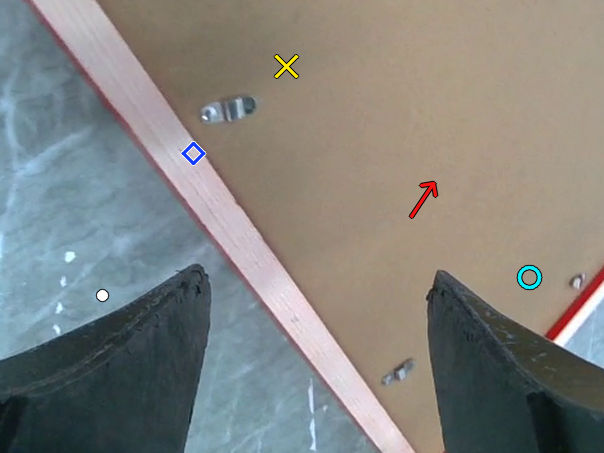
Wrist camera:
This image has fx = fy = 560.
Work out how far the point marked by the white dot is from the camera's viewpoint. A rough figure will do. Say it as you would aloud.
twenty-two centimetres
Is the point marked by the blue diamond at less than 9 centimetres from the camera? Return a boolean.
false
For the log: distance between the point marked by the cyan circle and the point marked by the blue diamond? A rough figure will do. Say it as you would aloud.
twenty-six centimetres
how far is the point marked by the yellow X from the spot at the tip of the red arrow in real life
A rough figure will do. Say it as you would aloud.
eleven centimetres
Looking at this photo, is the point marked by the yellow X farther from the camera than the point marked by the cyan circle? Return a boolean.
false
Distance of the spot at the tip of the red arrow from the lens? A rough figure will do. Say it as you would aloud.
twenty-nine centimetres
